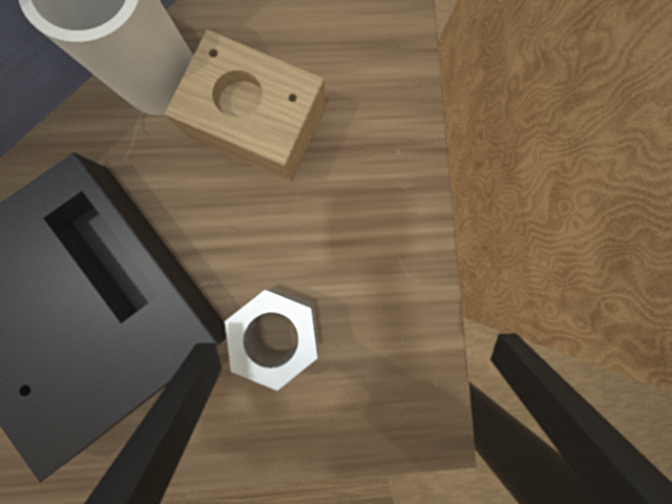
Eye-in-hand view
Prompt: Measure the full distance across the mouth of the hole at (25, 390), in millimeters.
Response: 5

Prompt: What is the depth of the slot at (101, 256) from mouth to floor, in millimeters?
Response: 13

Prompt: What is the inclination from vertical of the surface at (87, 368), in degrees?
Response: 90

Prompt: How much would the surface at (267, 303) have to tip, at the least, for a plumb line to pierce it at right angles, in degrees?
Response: 0

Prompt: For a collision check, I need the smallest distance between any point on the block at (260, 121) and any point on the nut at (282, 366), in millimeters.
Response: 58

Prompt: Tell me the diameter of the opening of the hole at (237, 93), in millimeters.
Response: 23

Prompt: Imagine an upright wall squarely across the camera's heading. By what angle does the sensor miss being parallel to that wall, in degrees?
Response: 86

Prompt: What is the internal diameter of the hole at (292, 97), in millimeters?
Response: 4

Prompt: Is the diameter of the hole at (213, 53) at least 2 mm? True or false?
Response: True

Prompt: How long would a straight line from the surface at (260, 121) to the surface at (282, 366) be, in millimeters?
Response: 113

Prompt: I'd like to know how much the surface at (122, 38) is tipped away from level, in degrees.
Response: 89

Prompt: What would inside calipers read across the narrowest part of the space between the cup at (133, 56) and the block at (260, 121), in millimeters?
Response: 8

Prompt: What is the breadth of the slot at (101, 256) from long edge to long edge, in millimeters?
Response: 21

